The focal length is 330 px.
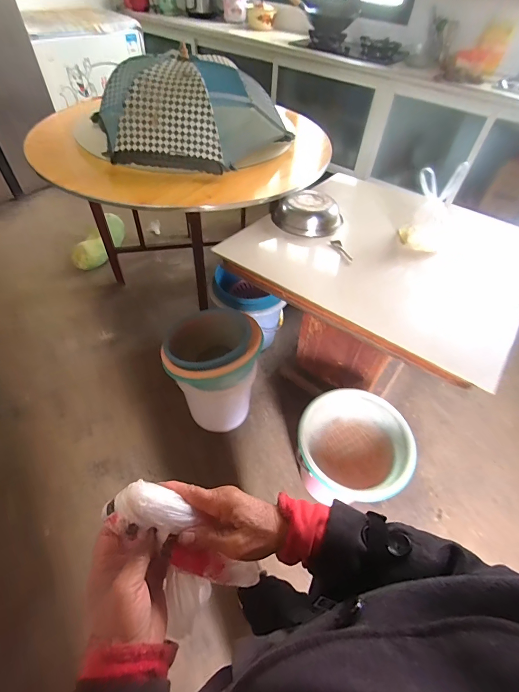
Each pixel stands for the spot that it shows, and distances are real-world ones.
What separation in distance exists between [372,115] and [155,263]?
69.96 inches

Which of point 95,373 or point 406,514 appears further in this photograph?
point 95,373

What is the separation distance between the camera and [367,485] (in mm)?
1020

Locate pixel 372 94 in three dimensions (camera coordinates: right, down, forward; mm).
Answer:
(727, -1624, 2123)

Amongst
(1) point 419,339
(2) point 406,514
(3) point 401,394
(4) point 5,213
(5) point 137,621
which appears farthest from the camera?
(4) point 5,213

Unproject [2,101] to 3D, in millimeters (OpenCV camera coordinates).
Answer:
(-1535, -1459, 1963)

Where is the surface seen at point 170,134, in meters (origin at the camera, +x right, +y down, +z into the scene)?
(-0.287, -0.681, 1.060)

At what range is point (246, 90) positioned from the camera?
1371mm

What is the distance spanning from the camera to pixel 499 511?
47.97 inches

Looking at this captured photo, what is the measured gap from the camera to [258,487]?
1.20 meters

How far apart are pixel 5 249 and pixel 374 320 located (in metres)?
2.07

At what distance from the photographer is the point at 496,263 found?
3.444 feet

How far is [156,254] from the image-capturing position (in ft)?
6.68

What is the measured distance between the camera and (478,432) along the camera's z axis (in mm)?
1448

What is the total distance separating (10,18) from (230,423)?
8.073 feet

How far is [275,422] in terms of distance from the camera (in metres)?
1.38

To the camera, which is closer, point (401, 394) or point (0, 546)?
point (0, 546)

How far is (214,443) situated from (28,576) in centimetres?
69.1

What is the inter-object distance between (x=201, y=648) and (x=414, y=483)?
88.7 cm

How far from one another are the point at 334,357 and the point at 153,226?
1545 mm

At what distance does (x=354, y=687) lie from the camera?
0.474 ft

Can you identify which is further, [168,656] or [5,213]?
[5,213]

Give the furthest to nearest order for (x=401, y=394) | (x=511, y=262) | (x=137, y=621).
(x=401, y=394)
(x=511, y=262)
(x=137, y=621)
